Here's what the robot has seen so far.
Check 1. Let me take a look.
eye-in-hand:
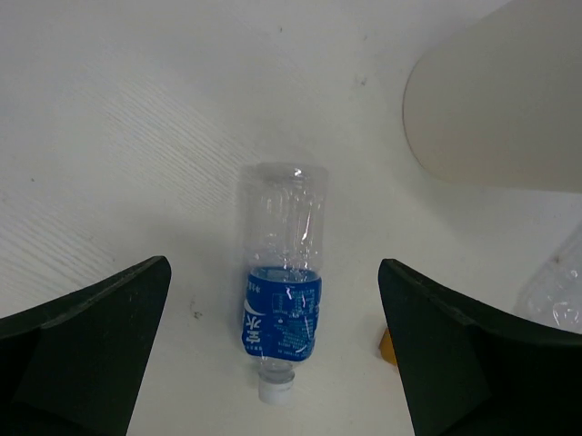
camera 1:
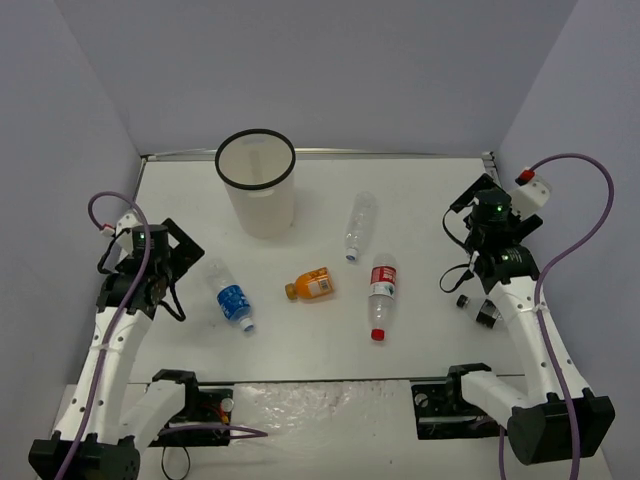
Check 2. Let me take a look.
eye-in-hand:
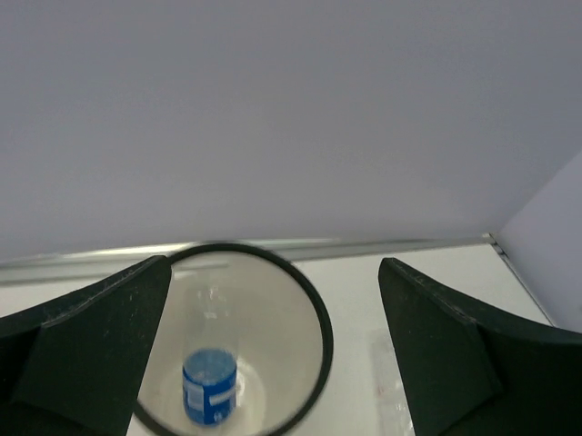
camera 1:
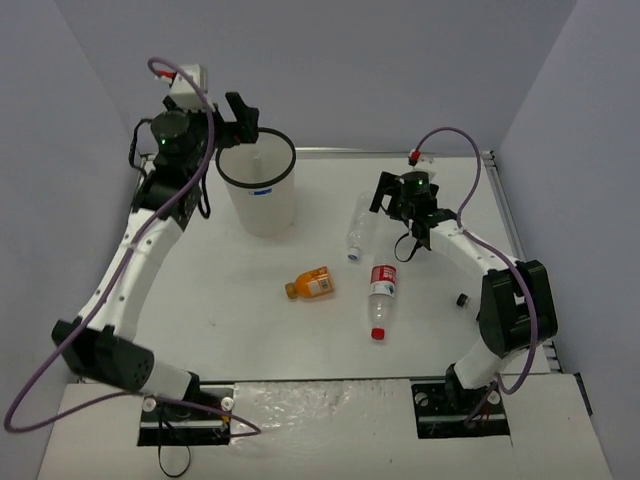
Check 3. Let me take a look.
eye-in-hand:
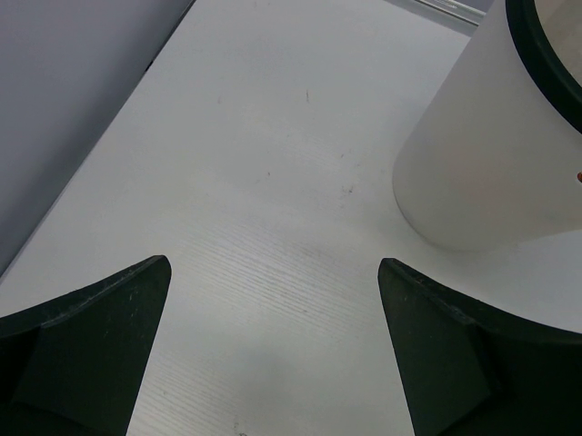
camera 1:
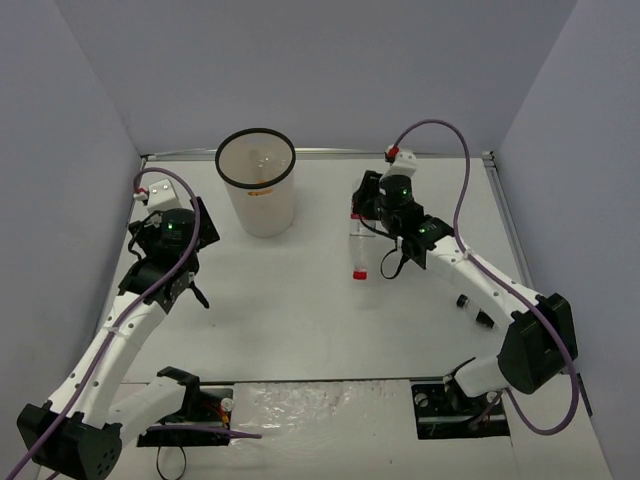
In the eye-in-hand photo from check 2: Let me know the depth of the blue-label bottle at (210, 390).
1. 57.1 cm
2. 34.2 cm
2
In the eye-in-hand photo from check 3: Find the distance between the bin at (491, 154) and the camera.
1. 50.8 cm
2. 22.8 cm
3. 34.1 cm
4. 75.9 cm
2
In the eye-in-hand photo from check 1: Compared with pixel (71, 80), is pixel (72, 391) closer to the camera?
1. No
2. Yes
2
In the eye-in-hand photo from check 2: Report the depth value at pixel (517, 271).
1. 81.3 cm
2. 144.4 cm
1
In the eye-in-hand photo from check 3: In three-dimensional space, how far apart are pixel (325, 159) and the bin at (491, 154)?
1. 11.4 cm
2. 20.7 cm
2
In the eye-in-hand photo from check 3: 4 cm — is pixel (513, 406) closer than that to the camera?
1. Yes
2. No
2
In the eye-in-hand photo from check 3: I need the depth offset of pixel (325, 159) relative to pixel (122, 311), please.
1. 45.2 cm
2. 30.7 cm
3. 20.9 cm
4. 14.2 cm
2
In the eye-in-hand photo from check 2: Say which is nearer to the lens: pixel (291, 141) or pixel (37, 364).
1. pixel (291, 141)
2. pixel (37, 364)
2
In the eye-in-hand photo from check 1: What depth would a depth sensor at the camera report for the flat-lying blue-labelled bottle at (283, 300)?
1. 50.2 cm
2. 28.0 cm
2
